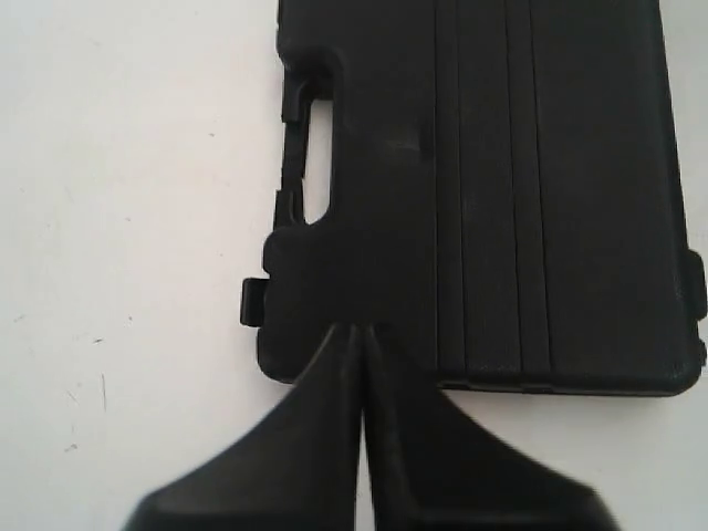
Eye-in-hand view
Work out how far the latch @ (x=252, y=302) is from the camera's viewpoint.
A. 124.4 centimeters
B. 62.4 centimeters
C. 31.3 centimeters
C

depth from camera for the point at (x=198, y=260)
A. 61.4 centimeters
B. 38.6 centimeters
B

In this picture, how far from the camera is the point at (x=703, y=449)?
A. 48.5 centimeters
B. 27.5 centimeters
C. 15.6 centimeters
B

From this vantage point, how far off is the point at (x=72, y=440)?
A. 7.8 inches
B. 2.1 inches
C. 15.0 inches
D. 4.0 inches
C

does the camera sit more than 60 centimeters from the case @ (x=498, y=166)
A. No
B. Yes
A

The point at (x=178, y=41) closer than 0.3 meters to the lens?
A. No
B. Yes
A

